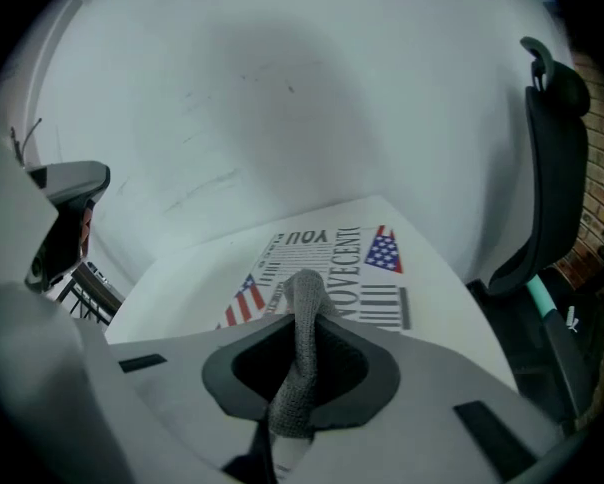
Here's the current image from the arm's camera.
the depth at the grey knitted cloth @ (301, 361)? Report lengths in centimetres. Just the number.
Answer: 8.3
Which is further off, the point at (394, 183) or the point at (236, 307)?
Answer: point at (394, 183)
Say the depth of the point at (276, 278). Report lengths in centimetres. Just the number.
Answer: 16.2
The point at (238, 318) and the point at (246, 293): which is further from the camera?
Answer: point at (246, 293)
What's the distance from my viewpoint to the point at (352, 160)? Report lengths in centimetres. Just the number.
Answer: 28.5
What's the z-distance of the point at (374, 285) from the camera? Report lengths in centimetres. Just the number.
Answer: 11.8
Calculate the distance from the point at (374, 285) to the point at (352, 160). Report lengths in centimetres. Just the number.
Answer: 27.0
